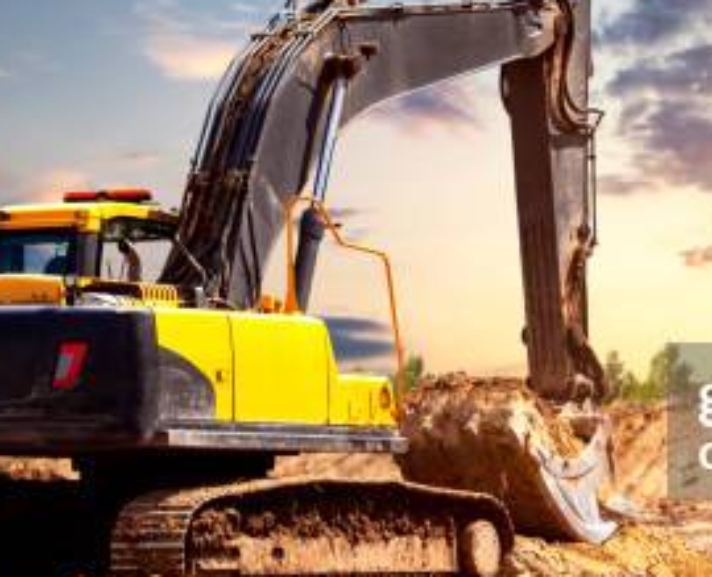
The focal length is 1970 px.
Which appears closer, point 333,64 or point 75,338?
point 75,338

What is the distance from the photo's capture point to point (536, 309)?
66.1ft

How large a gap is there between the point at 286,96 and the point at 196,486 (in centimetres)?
302

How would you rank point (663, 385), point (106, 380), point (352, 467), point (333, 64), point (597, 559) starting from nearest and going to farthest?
point (106, 380) → point (333, 64) → point (597, 559) → point (352, 467) → point (663, 385)

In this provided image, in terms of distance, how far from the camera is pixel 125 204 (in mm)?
14603

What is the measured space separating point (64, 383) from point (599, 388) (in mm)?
8422

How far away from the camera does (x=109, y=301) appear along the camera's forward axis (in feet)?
44.2

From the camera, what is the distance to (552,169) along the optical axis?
20226 mm

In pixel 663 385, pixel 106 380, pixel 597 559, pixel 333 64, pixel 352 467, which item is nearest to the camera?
pixel 106 380

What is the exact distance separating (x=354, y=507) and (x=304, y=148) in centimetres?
278

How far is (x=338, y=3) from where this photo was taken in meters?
16.4

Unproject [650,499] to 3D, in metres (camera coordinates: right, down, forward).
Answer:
(4.82, 3.47, 32.17)

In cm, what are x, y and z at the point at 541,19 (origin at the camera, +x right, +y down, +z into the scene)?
(192, -278, 2020)

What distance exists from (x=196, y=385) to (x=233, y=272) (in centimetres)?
133

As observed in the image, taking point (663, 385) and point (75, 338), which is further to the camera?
point (663, 385)

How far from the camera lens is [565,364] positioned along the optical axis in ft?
65.9

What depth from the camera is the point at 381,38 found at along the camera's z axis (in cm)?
1690

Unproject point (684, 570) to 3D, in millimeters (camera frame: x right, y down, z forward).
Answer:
(3343, 2878, 19980)

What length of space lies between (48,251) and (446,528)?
4.04 meters

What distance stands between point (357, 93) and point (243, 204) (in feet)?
7.40

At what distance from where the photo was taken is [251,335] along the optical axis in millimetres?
13919

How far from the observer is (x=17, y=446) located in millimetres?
13676

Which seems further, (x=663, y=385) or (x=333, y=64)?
(x=663, y=385)
